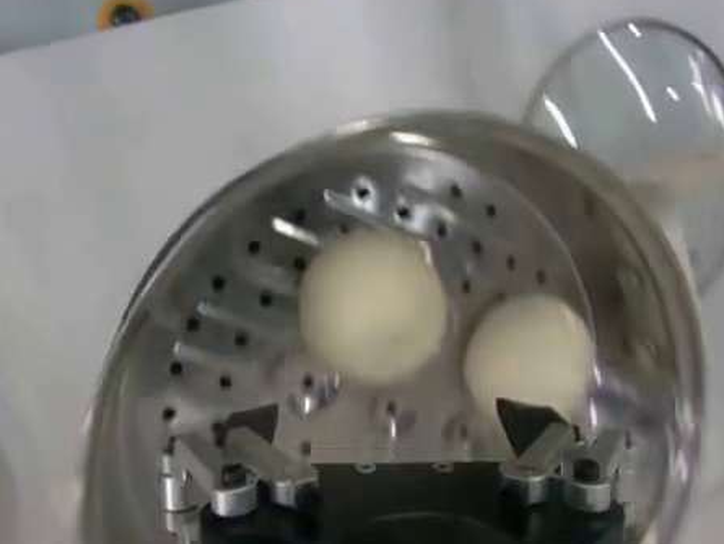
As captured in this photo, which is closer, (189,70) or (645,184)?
(189,70)

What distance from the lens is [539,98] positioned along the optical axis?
0.487 metres

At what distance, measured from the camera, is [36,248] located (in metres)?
0.378

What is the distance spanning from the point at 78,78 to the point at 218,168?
10.9 cm

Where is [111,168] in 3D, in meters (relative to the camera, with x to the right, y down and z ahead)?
(-0.179, -0.074, 0.388)

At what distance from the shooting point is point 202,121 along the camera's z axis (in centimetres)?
40.4

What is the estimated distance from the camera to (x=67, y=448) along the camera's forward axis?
396 millimetres

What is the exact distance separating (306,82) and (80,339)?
257 millimetres

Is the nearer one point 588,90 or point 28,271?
point 28,271

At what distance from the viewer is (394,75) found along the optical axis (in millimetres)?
448

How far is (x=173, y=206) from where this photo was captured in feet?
1.327

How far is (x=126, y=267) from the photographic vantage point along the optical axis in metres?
0.398

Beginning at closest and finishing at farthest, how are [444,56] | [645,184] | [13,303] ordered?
[13,303]
[444,56]
[645,184]

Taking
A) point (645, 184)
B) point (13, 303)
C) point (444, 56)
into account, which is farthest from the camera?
point (645, 184)

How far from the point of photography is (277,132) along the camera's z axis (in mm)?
423

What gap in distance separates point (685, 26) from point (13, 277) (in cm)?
64.0

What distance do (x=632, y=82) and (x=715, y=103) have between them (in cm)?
11.5

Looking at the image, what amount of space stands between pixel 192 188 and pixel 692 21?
51.4 cm

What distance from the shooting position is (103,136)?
1.262 feet

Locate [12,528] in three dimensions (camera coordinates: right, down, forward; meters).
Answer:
(-0.254, 0.186, 0.387)

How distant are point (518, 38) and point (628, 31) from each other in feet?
0.409

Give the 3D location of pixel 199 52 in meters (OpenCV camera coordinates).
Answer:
(-0.119, -0.160, 0.399)

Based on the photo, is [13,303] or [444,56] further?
[444,56]
